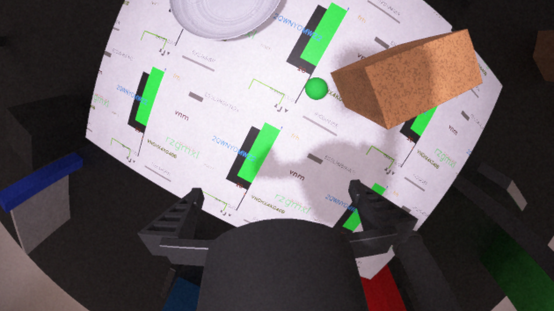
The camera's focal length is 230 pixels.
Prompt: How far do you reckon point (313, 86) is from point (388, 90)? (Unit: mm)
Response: 180

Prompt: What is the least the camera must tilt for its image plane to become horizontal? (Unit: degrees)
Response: 19

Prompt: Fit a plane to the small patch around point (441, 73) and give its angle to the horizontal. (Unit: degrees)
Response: 0

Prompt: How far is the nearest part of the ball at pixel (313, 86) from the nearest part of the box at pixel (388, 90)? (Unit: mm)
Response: 18

